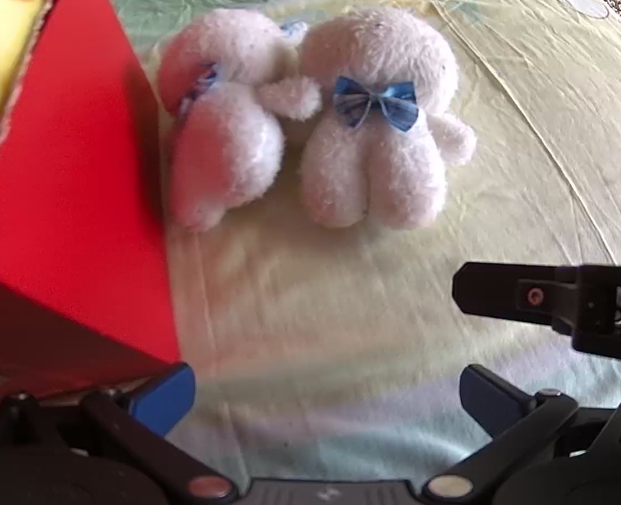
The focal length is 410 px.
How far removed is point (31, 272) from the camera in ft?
0.297

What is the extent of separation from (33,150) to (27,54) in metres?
0.039

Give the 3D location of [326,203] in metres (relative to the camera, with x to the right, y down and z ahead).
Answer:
(0.007, -0.021, 0.178)

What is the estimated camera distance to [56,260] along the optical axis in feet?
0.343

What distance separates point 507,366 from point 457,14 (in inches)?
10.31

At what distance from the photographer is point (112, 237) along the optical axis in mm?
146

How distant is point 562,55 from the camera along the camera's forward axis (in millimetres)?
241

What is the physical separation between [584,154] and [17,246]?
275mm

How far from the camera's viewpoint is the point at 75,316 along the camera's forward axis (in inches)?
4.20

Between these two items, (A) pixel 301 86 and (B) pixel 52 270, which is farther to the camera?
(A) pixel 301 86

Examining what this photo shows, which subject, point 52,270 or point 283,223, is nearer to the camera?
point 52,270

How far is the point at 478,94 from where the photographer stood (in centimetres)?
23.0

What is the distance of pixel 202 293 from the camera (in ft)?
0.638

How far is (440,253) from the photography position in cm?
18.8

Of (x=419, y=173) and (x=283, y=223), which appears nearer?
(x=419, y=173)

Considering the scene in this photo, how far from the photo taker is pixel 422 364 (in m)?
0.168

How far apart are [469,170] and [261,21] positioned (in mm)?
135

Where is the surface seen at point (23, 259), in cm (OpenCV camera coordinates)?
(-7.5, 0.1, 8.8)

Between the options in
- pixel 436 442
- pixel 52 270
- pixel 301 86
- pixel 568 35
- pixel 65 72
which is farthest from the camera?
pixel 568 35

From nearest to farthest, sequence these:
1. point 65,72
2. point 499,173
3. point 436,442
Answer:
point 65,72 < point 436,442 < point 499,173

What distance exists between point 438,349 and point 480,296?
2.20 inches

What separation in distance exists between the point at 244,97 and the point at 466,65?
157mm

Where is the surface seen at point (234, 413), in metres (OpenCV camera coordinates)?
(-0.034, 0.070, 0.168)
